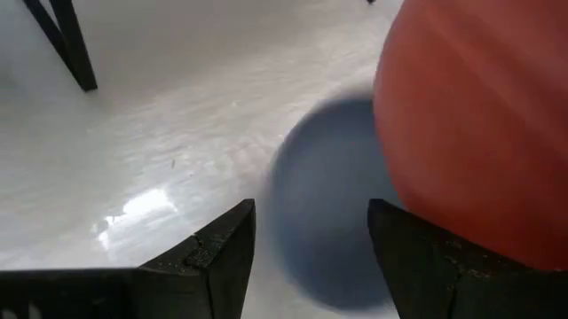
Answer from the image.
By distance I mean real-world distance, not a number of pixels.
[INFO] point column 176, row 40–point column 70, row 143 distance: 134 millimetres
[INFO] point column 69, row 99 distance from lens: 220 millimetres
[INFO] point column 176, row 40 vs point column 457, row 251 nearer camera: Point column 457, row 251
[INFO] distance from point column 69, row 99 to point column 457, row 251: 267 millimetres
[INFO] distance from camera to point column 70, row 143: 210 millimetres
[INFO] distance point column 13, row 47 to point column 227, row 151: 177 millimetres
